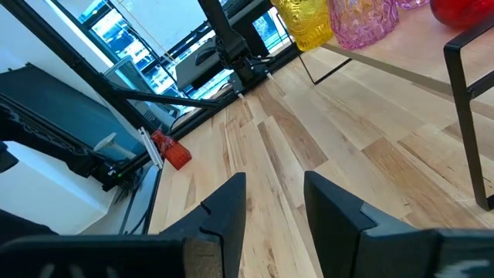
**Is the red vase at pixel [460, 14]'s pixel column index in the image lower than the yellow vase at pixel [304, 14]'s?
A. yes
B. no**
B

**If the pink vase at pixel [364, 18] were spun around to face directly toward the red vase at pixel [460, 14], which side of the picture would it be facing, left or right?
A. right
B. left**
A

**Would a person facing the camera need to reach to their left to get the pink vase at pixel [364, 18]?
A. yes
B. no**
A

